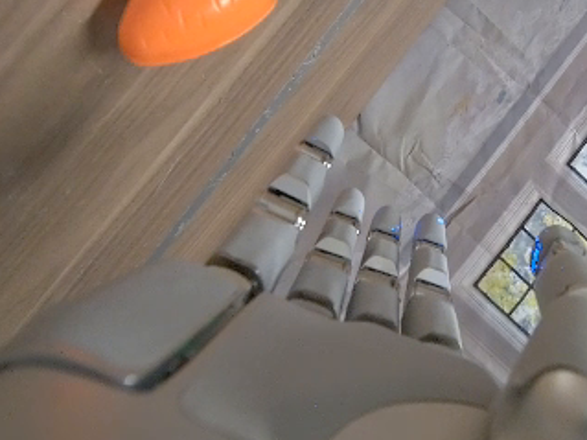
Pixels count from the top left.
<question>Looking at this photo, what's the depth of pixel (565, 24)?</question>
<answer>549 millimeters.</answer>
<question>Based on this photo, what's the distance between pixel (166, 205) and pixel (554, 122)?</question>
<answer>537 millimeters.</answer>
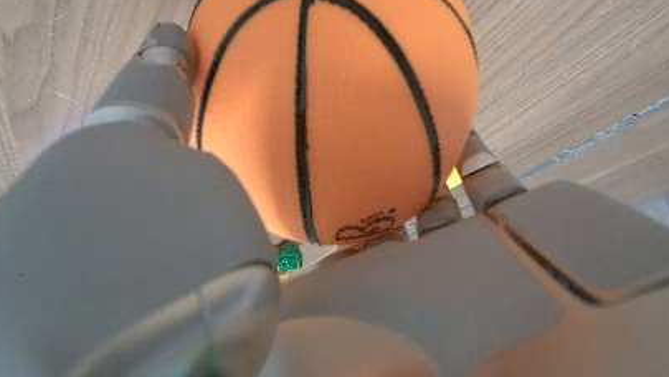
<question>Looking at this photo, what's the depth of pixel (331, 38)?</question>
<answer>93 millimeters.</answer>
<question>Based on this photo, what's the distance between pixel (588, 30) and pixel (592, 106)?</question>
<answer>95 millimeters.</answer>
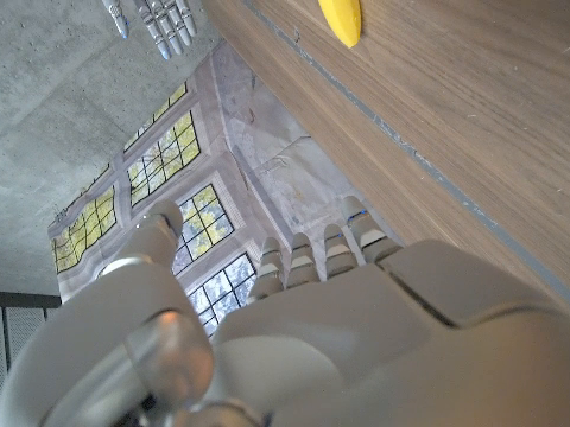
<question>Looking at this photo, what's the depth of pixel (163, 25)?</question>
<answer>410 millimeters.</answer>
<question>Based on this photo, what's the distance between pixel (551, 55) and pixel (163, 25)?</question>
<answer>463 millimeters.</answer>
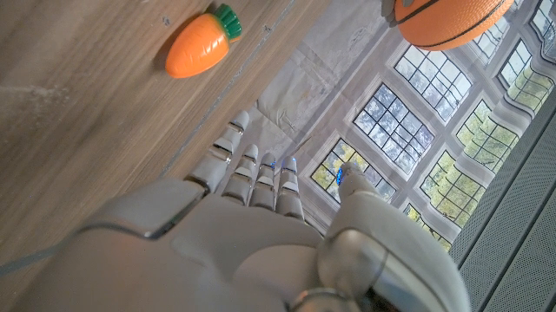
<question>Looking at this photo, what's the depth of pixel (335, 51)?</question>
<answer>653 millimeters.</answer>
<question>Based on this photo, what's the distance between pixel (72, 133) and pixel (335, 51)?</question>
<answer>690 millimeters.</answer>
